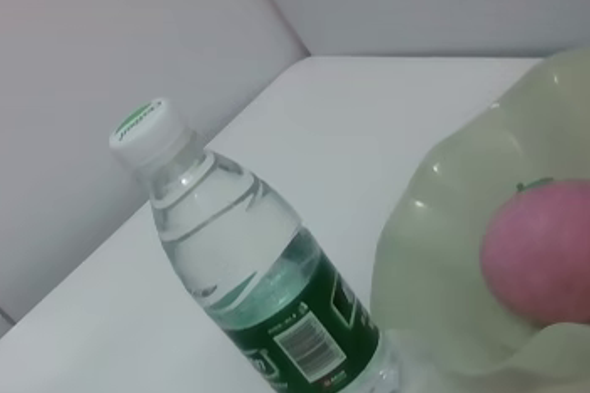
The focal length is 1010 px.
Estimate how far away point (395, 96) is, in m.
0.730
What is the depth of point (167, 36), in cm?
85.1
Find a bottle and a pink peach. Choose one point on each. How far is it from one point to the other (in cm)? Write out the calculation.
Bottle: pixel (266, 301), depth ~ 44.2 cm
Pink peach: pixel (558, 249), depth ~ 41.8 cm
Gap across the image ~ 12.2 cm
Depth gap = 44.2 - 41.8 = 2.4 cm
Straight-line distance = sqrt(gap across the image**2 + depth gap**2) = sqrt(12.2**2 + 2.4**2) = 12.4 cm
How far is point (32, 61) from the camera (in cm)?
81.7
